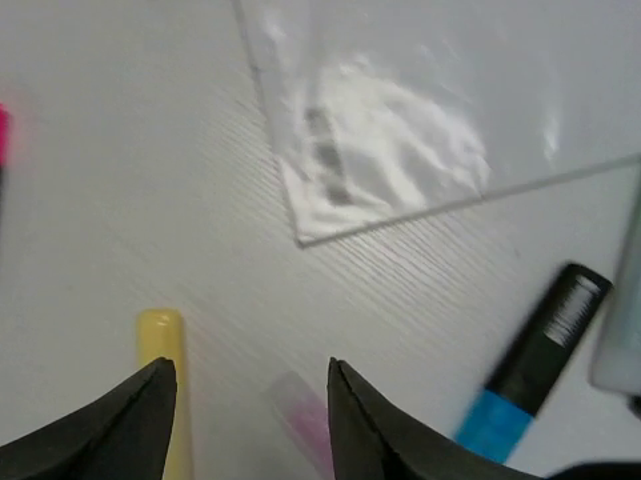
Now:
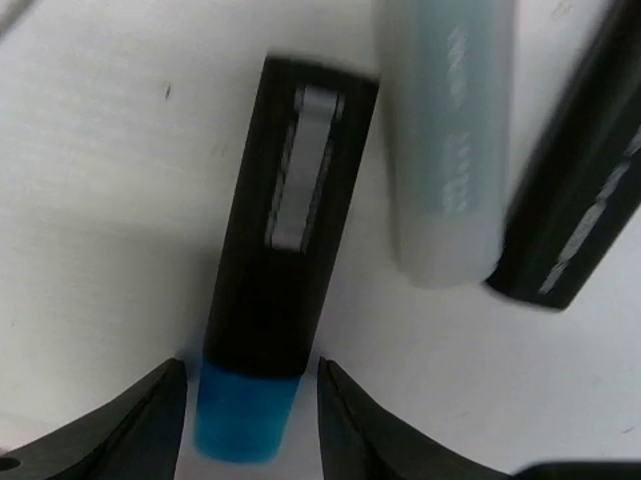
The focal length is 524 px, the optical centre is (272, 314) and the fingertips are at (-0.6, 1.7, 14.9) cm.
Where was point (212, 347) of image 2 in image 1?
[492, 379]
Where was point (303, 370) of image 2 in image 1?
[535, 412]
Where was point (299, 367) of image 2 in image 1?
[534, 409]
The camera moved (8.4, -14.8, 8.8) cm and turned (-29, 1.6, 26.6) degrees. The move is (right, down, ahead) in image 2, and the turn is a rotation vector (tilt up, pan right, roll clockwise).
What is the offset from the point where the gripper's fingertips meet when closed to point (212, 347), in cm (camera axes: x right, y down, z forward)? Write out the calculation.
In image 1: (492, 379)
Lens distortion: small
Corrected for the turn = (492, 379) rotated by (29, -1.6, -26.6) degrees = (441, -5)
Shift in y = -5 − 347 = -352 px
Pixels from centre = -5 − 314 = -319 px
Depth = (focal length × move down − pixels from centre × move ahead) ÷ shift = (524 × (-14.8) − (-319) × 8.8) ÷ (-352) = (-7755.2 − (-2807.2)) ÷ (-352) = -4948 ÷ (-352) = 14.1 cm
Right of the camera = (x − centre x) × depth ÷ focal length = (212 − 272) × 14.1 ÷ 524 = -1.6 cm
Down from the camera = (y − centre y) × depth ÷ focal length = (347 − 314) × 14.1 ÷ 524 = 0.9 cm
From the fingertips = (right, down, depth) − fingertips = (-1.6, 0.9, 14.1) − (-0.6, 1.7, 14.9) = (-1.0, -0.8, -0.8) cm
Would closing now pinch that exact spot? maybe
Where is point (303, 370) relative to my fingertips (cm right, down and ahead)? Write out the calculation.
In image 1: (535, 412)
Lens distortion: small
Corrected for the turn = (535, 412) rotated by (29, -1.6, -26.6) degrees = (494, 10)
Shift in y = 10 − 370 = -360 px
Pixels from centre = 10 − 314 = -304 px
Depth = (focal length × move down − pixels from centre × move ahead) ÷ shift = (524 × (-14.8) − (-304) × 8.8) ÷ (-360) = (-7755.2 − (-2675.2)) ÷ (-360) = -5080 ÷ (-360) = 14.1 cm
Right of the camera = (x − centre x) × depth ÷ focal length = (303 − 272) × 14.1 ÷ 524 = 0.8 cm
Down from the camera = (y − centre y) × depth ÷ focal length = (370 − 314) × 14.1 ÷ 524 = 1.5 cm
From the fingertips = (right, down, depth) − fingertips = (0.8, 1.5, 14.1) − (-0.6, 1.7, 14.9) = (1.4, -0.2, -0.8) cm
Would closing now pinch that exact spot? yes
